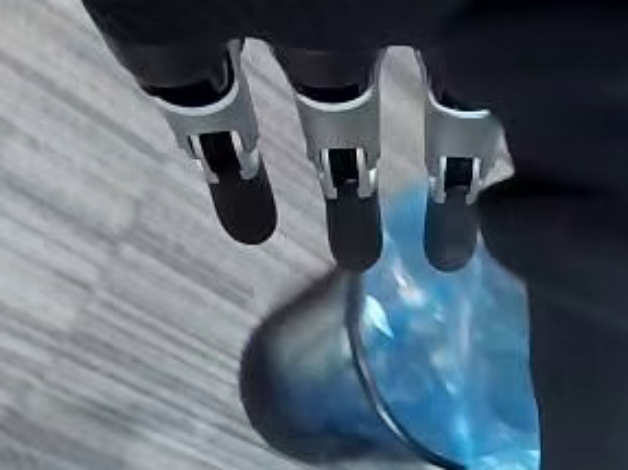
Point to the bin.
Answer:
(390, 361)

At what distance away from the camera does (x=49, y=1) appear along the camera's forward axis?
26.35 inches

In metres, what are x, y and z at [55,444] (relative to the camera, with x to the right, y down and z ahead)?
(-0.201, 0.171, 0.576)

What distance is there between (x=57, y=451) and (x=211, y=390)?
0.125m

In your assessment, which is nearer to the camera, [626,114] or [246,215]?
[626,114]

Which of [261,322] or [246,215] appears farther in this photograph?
[261,322]

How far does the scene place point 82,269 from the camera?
0.618 meters

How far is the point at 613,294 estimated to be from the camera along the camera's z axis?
0.184 ft

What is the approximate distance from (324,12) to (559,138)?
0.044 metres

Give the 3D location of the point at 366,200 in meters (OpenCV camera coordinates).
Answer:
(0.014, -0.009, 0.181)

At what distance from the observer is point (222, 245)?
66.7cm

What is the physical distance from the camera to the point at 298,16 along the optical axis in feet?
0.319

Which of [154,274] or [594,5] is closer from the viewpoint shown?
[594,5]

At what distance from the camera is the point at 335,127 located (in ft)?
0.533

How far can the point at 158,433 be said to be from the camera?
0.604 m

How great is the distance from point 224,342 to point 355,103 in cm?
51.3

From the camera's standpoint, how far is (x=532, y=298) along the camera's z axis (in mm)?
68

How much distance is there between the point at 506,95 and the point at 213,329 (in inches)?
23.59
